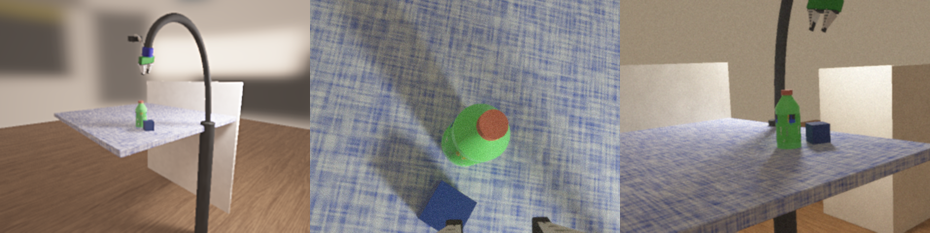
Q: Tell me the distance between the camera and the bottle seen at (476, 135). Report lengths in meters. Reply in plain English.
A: From the lens, the bottle seen at (476, 135) is about 0.331 m away.
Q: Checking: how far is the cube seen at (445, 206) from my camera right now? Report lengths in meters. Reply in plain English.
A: The estimated depth of the cube seen at (445, 206) from the camera is 0.385 m.
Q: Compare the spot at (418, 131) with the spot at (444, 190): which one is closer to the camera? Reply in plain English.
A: Between the spot at (418, 131) and the spot at (444, 190), the one that comes first in depth is the spot at (444, 190).
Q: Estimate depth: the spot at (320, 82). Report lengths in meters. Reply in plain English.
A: Measured from the camera, the spot at (320, 82) is 0.436 m away.
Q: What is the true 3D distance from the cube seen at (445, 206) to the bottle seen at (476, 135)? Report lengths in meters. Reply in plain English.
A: Taking depth into account, the cube seen at (445, 206) and the bottle seen at (476, 135) are 0.109 m apart.
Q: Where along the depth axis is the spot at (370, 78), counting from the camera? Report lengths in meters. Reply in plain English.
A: The depth of the spot at (370, 78) is 0.452 m.
